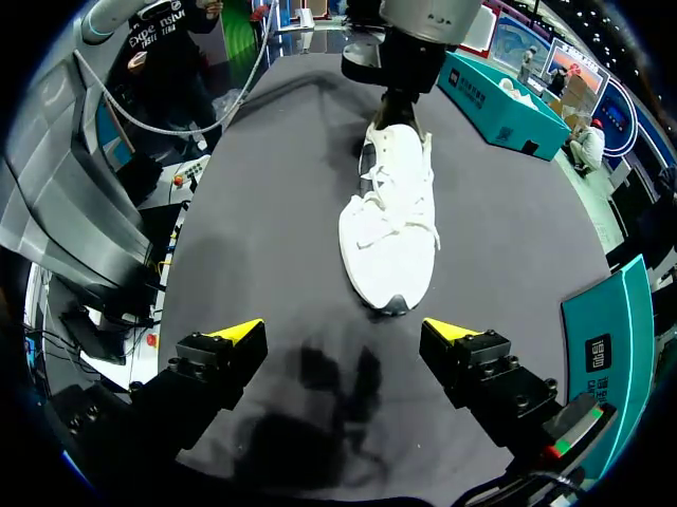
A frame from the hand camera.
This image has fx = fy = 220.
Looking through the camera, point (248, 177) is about 33.1 centimetres away.
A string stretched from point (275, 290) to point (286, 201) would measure 13.1 centimetres.
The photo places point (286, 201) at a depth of 30.8 centimetres.
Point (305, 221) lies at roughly 29.3 centimetres from the camera.
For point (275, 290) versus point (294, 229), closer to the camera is point (275, 290).
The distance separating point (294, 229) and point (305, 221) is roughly 1.8 centimetres.
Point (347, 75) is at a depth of 22.1 centimetres.
